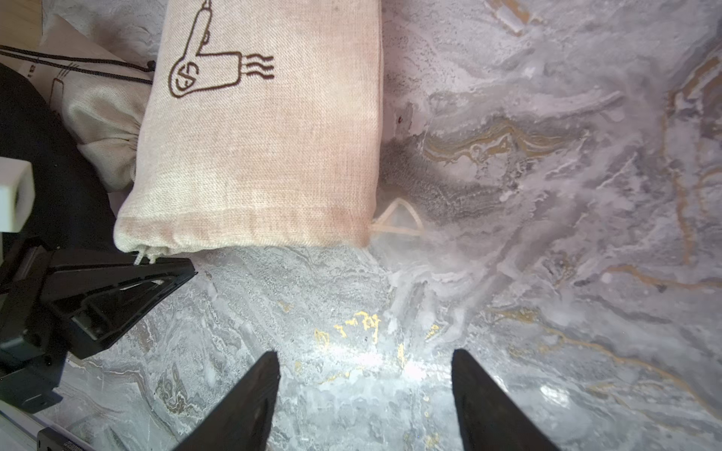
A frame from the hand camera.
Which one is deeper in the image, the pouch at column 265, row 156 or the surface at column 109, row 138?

the surface at column 109, row 138

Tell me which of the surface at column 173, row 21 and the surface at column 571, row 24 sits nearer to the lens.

the surface at column 571, row 24

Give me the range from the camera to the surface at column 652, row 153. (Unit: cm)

approximately 12.9 centimeters

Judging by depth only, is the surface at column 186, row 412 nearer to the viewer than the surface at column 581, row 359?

nope

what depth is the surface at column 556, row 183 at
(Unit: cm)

approximately 14.4 centimeters

